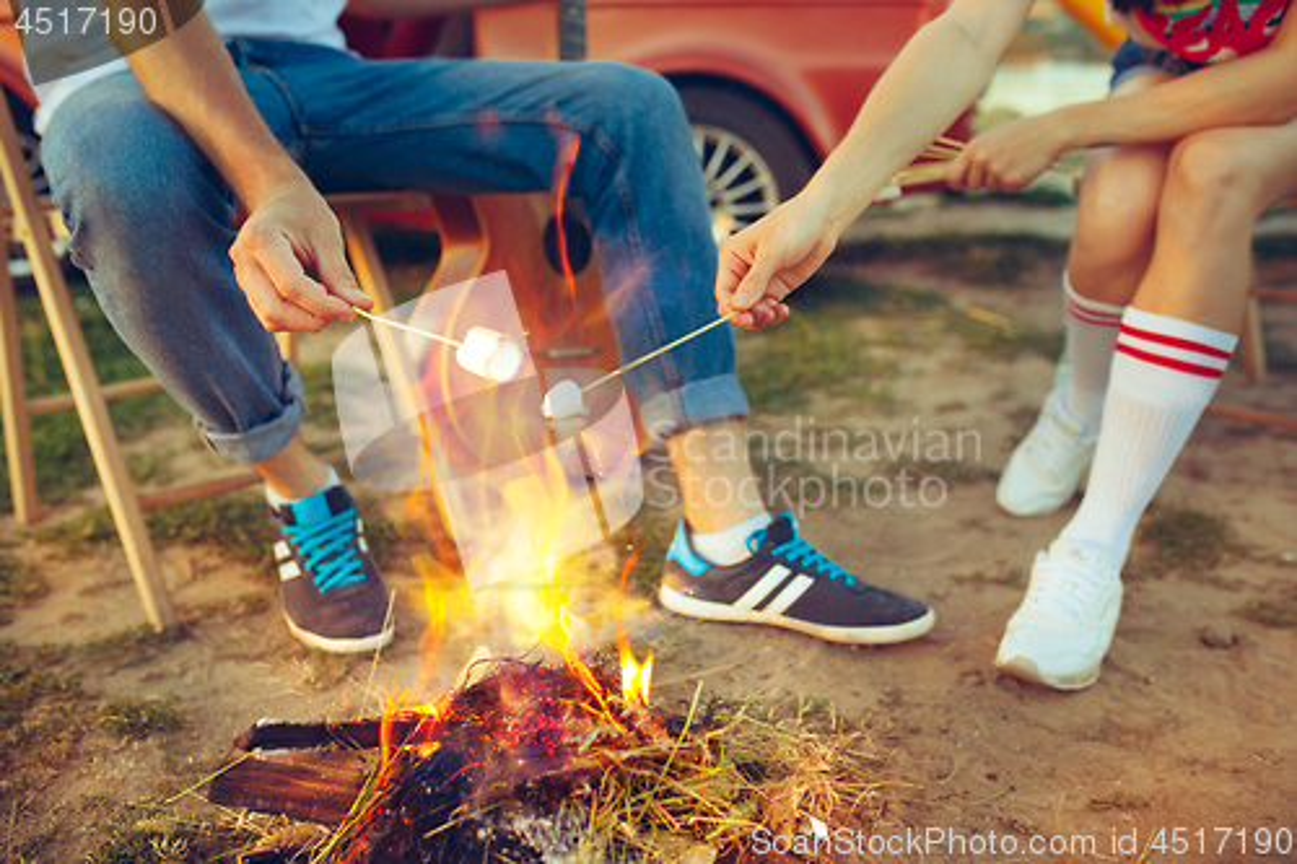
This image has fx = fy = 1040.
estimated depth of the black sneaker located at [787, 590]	118 centimeters
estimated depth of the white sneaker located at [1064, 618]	112 centimeters
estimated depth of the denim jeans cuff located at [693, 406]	116 centimeters
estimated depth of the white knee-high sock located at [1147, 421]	115 centimeters
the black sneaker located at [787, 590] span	31 centimeters
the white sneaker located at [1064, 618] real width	10 centimeters
